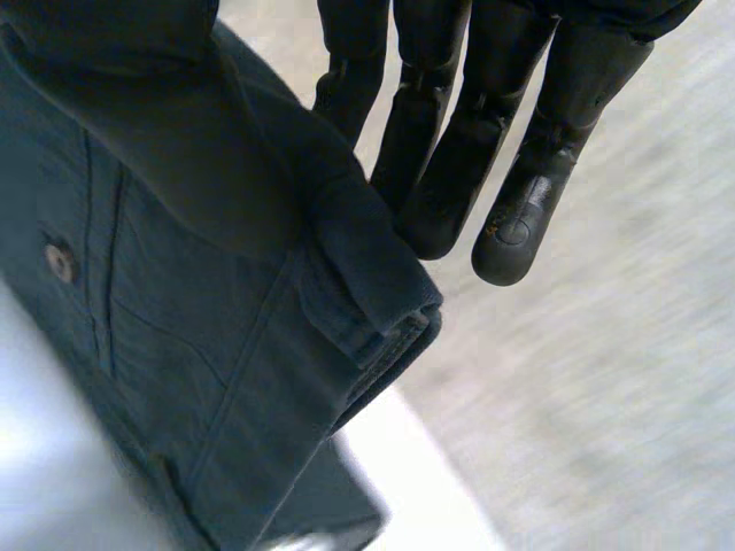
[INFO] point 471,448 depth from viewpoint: 595 mm
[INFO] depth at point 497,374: 589 mm
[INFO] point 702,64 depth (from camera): 522 mm
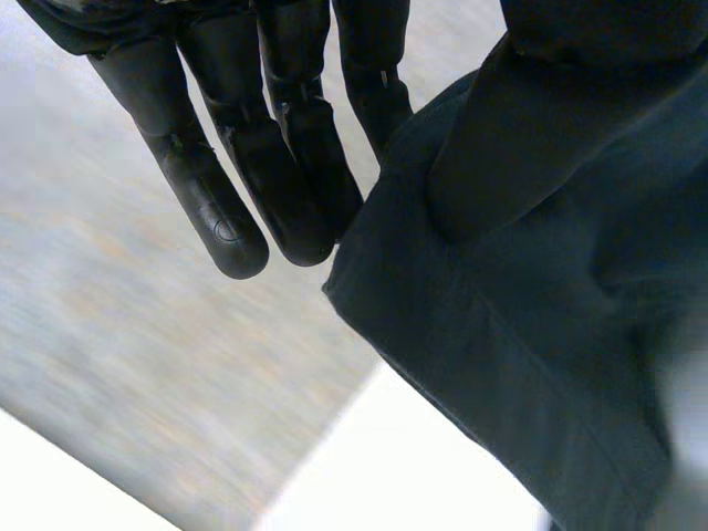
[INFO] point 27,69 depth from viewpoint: 595 mm
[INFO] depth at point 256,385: 657 mm
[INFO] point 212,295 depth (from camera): 643 mm
